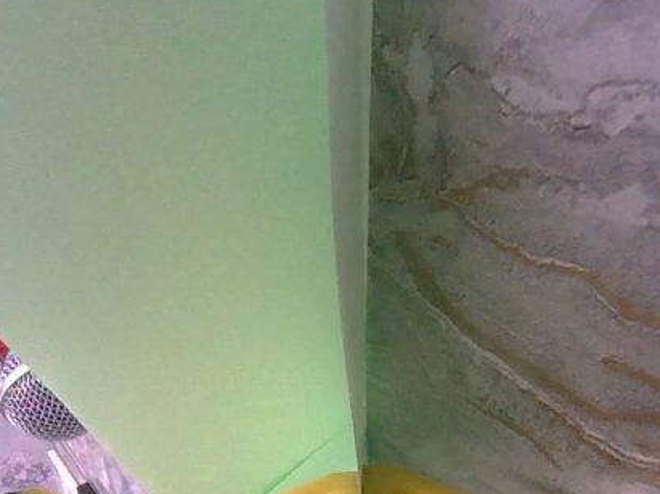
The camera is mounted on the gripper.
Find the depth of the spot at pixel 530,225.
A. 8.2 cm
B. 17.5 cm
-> A
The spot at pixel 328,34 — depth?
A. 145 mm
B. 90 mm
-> B
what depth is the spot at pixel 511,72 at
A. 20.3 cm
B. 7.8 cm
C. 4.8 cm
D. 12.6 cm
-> B
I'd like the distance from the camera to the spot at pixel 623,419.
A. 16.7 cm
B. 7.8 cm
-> B
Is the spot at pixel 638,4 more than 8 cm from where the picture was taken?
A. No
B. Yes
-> A
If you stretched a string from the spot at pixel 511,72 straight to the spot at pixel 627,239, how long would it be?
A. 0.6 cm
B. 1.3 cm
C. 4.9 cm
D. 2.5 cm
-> D
